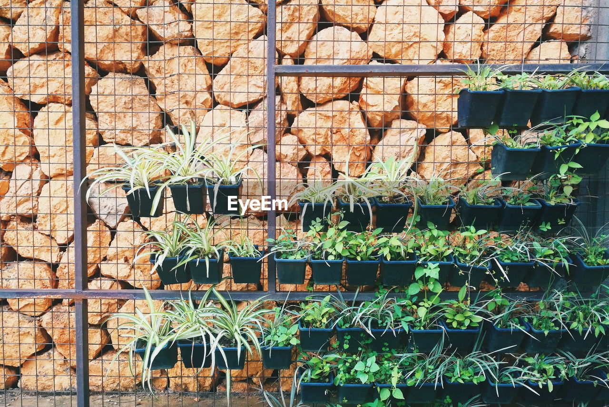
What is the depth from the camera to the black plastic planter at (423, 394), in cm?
214.6
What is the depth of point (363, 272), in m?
2.15
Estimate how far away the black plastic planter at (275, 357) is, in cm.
214.5
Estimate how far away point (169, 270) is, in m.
2.16
